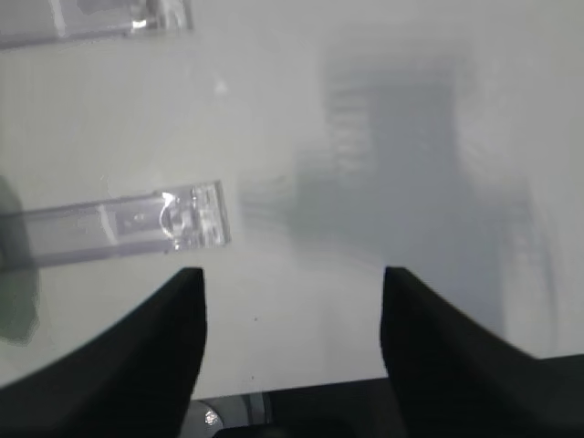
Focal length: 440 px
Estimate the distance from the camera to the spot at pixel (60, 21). 241 mm.
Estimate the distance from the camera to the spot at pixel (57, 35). 242 mm.
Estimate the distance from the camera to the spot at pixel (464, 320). 90 mm.
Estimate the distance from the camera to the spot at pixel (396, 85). 253 mm.
